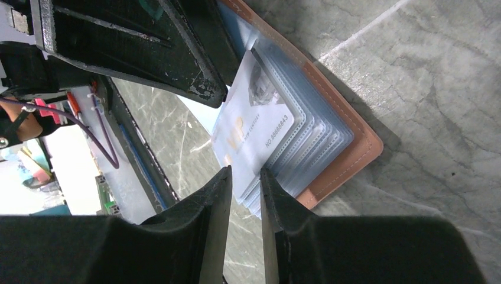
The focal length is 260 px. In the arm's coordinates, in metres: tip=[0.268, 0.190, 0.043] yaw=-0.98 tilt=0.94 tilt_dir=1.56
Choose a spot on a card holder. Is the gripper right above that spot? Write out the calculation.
Card holder: at (364, 149)
Where the gripper would land: (255, 168)
Error right in the picture ≈ 0.054 m
Error up in the picture ≈ 0.025 m
Picture right, in the arm's axes = (cos(yaw), sin(yaw)) = (cos(-0.98), sin(-0.98)) = (0.557, -0.830)
Picture up, in the arm's axes = (-sin(yaw), cos(yaw)) = (0.830, 0.557)
Move = error right × picture right + error up × picture up = 0.054 × (0.557, -0.830) + 0.025 × (0.830, 0.557) = (0.051, -0.031) m
Goal = tip + move = (0.268, 0.190) + (0.051, -0.031) = (0.319, 0.159) m
Length of the move = √(0.051² + (-0.031)²) = 0.060 m
Lined up (within 0.02 m)? 0.060 ≥ 0.02, so no
